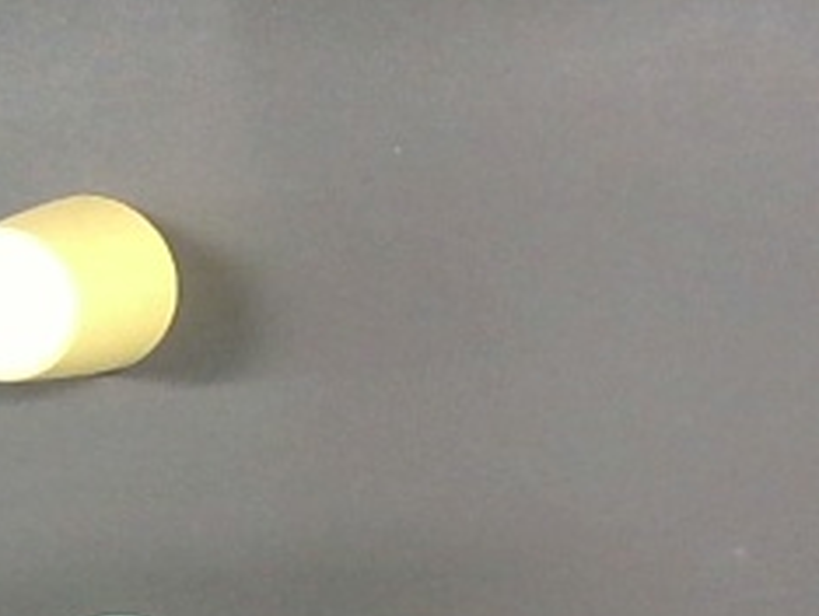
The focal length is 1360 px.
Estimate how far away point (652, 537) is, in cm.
59.4
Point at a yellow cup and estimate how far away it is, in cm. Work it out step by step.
Pixel: (50, 292)
Edge pixels: (41, 208), (62, 374)
Span in pixels = √((62 - 41)² + (374 - 208)²) = 167 px
Real span ≈ 6.5 cm
Distance from the camera = focal length × real span / span in pixels = 1360 × 6.5 / 167 = 52.9 cm
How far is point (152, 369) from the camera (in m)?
0.583
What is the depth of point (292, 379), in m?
0.584
